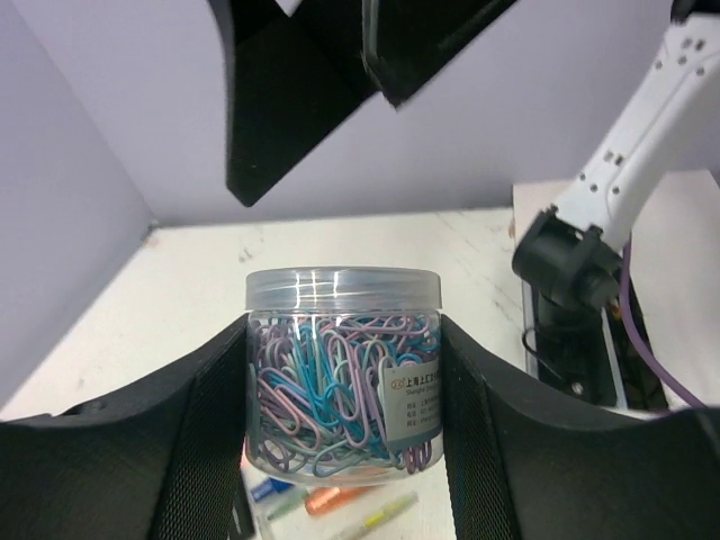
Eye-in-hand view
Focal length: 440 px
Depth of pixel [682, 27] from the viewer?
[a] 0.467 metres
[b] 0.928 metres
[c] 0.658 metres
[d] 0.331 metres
d
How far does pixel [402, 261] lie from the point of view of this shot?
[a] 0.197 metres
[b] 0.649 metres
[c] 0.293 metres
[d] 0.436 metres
b
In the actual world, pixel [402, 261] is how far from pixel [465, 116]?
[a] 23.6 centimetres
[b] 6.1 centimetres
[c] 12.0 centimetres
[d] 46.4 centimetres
a
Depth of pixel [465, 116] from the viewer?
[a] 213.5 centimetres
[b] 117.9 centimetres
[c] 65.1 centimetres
c
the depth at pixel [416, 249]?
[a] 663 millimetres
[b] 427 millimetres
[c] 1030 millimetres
a
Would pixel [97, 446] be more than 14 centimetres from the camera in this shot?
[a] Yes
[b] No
b
